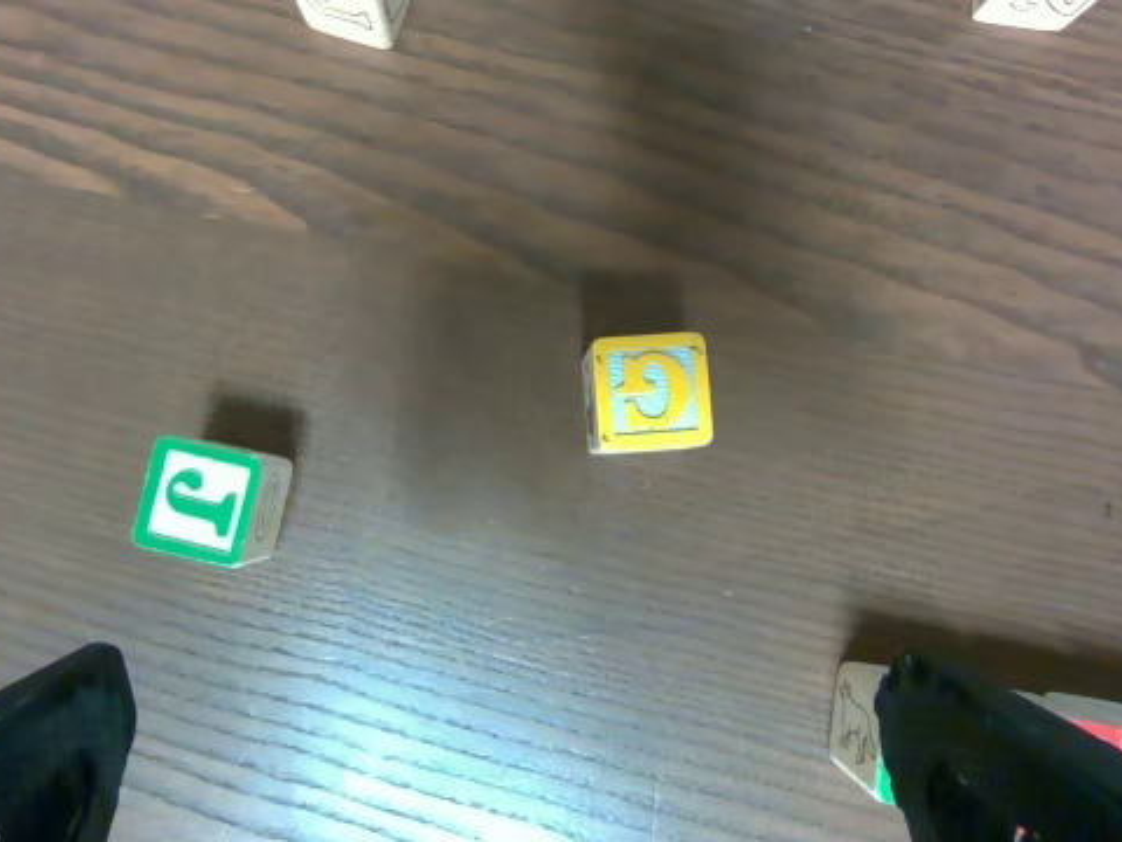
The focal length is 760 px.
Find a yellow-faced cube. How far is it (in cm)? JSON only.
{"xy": [646, 377], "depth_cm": 20.2}
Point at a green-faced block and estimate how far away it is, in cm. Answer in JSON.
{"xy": [209, 515], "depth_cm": 20.1}
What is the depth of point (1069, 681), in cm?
22.3
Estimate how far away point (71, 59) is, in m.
0.243
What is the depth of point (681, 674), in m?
0.226
